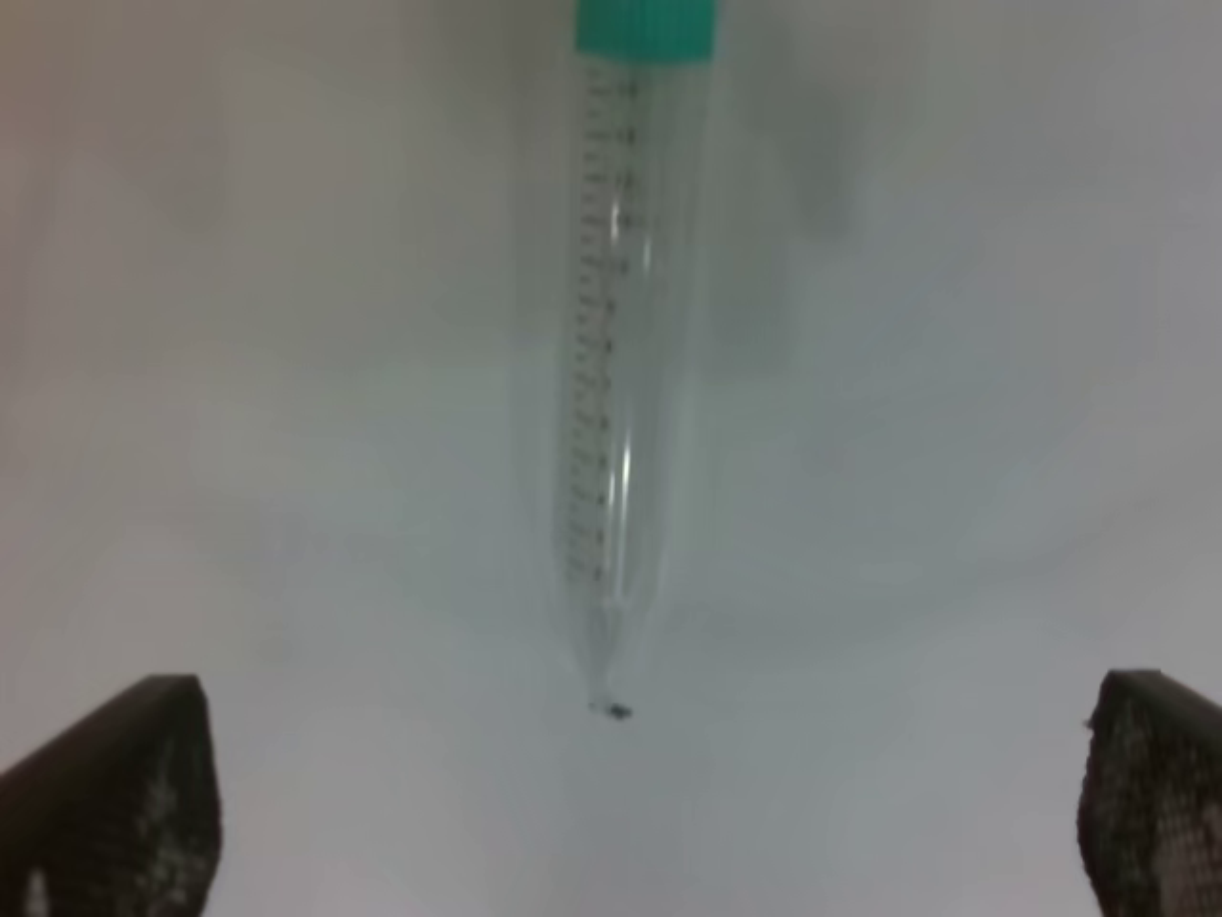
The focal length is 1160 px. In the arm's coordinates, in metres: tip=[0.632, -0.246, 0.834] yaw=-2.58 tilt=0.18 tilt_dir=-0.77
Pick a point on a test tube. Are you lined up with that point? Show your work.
Test tube: pixel (621, 383)
Spot straight below the gripper: (634, 517)
Offset right in the image ≈ -0.003 m
Offset up in the image ≈ 0.024 m
Image right, in the arm's axes = (cos(yaw), sin(yaw)) = (cos(-2.58), sin(-2.58)) = (-0.846, -0.533)
Image up, in the arm's axes = (-sin(yaw), cos(yaw)) = (0.533, -0.846)
Move = offset right · image right + offset up · image up = -0.003 · (-0.846, -0.533) + 0.024 · (0.533, -0.846) = (0.015, -0.019) m
New position = tip + move = (0.632, -0.246) + (0.015, -0.019) = (0.647, -0.265) m
Length of the move = √(0.015² + (-0.019)²) = 0.024 m
Lined up (within 0.02 m)? 0.024 ≥ 0.02, so no
